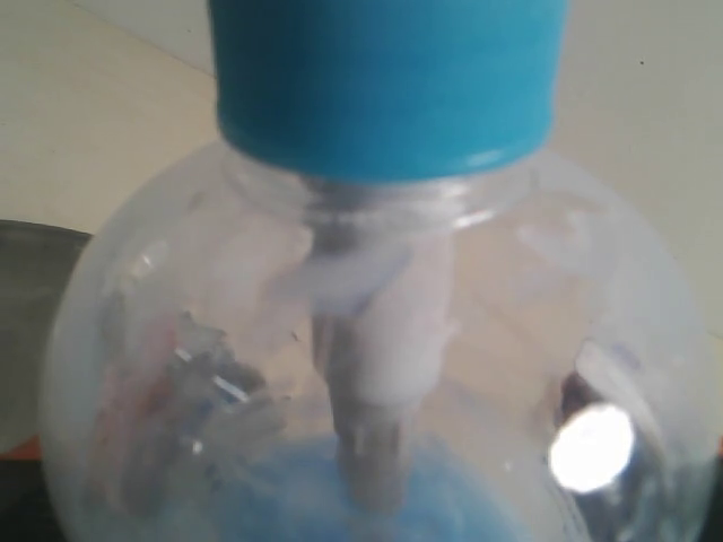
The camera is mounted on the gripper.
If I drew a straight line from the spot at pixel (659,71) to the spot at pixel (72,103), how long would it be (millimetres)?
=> That's roughly 451 millimetres.
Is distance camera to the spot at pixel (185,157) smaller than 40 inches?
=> Yes.
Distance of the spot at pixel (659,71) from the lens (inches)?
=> Roughly 15.7 inches from the viewpoint.
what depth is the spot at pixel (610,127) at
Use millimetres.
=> I'd say 429 millimetres.
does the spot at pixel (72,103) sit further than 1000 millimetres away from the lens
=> No.
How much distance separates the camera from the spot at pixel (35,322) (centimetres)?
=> The depth is 26.7 centimetres.
